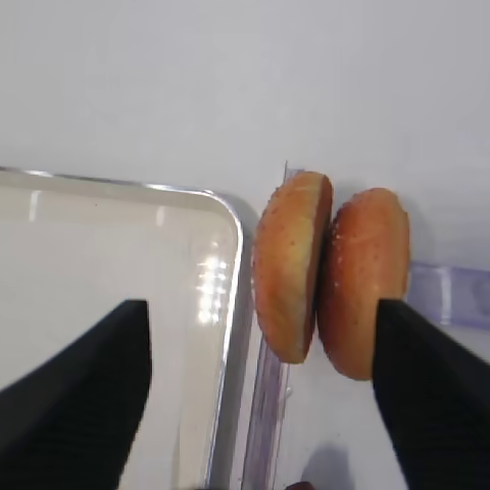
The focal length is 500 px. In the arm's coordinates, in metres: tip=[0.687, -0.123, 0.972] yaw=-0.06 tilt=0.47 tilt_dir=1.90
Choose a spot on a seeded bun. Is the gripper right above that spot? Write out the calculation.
Seeded bun: pixel (364, 282)
Going straight down, the gripper lands at: (296, 303)
Offset right in the image ≈ 0.027 m
Offset up in the image ≈ 0.009 m
Image right, in the arm's axes = (cos(yaw), sin(yaw)) = (cos(-0.06), sin(-0.06)) = (0.998, -0.060)
Image up, in the arm's axes = (-sin(yaw), cos(yaw)) = (0.060, 0.998)
Move = offset right × image right + offset up × image up = 0.027 × (0.998, -0.060) + 0.009 × (0.060, 0.998) = (0.027, 0.007) m
New position = tip + move = (0.687, -0.123) + (0.027, 0.007) = (0.714, -0.116) m
Length of the move = √(0.027² + 0.007²) = 0.028 m
Lined up (within 0.02 m)? 0.028 ≥ 0.02, so no
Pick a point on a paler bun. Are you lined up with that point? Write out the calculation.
Paler bun: pixel (291, 265)
Going straight down, the gripper lands at: (296, 303)
Offset right in the image ≈ -0.002 m
Offset up in the image ≈ 0.015 m
Image right, in the arm's axes = (cos(yaw), sin(yaw)) = (cos(-0.06), sin(-0.06)) = (0.998, -0.060)
Image up, in the arm's axes = (-sin(yaw), cos(yaw)) = (0.060, 0.998)
Move = offset right × image right + offset up × image up = -0.002 × (0.998, -0.060) + 0.015 × (0.060, 0.998) = (-0.001, 0.015) m
New position = tip + move = (0.687, -0.123) + (-0.001, 0.015) = (0.686, -0.108) m
Length of the move = √((-0.001)² + 0.015²) = 0.015 m
Lined up (within 0.02 m)? 0.015 < 0.02, so yes
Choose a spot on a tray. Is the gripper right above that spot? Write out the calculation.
Tray: pixel (225, 306)
Going straight down, the gripper lands at: (296, 303)
Offset right in the image ≈ -0.056 m
Offset up in the image ≈ -0.012 m
Image right, in the arm's axes = (cos(yaw), sin(yaw)) = (cos(-0.06), sin(-0.06)) = (0.998, -0.060)
Image up, in the arm's axes = (-sin(yaw), cos(yaw)) = (0.060, 0.998)
Move = offset right × image right + offset up × image up = -0.056 × (0.998, -0.060) + (-0.012) × (0.060, 0.998) = (-0.057, -0.009) m
New position = tip + move = (0.687, -0.123) + (-0.057, -0.009) = (0.630, -0.132) m
Length of the move = √((-0.057)² + (-0.009)²) = 0.058 m
Lined up (within 0.02 m)? 0.058 ≥ 0.02, so no
